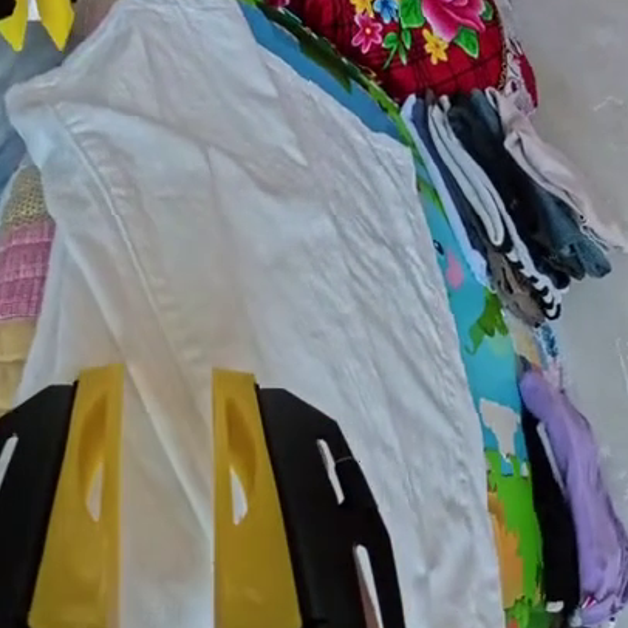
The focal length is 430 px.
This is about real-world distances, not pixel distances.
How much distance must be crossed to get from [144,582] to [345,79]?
94.8 centimetres

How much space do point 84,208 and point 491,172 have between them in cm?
83.7

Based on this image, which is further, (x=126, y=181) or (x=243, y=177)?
(x=243, y=177)

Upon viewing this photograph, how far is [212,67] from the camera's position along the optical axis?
467mm

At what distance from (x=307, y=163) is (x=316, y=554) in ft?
1.611

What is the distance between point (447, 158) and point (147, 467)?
92.1 centimetres

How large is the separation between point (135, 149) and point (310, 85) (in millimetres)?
437

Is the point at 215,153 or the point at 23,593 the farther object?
the point at 215,153

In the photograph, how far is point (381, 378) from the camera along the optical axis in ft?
1.410

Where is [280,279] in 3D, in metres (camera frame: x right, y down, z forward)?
(-0.028, -0.030, 0.376)

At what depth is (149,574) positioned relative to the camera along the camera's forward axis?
0.192 metres

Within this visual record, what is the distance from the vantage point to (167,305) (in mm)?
280

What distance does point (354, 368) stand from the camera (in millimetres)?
398

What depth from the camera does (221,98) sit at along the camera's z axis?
449mm

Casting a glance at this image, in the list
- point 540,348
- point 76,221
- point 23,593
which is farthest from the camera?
point 540,348

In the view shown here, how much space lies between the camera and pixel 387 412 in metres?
0.411

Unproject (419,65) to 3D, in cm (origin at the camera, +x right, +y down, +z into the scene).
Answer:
(29.2, -59.6, 100.0)

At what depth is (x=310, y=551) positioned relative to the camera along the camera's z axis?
0.069 m

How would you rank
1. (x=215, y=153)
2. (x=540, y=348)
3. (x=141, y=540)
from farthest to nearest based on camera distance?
1. (x=540, y=348)
2. (x=215, y=153)
3. (x=141, y=540)

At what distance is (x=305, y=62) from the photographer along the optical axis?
76.8 cm

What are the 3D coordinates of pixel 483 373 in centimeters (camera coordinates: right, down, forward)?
(28.9, 9.1, 72.6)

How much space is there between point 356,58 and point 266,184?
0.702 m

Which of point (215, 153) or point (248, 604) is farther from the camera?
point (215, 153)
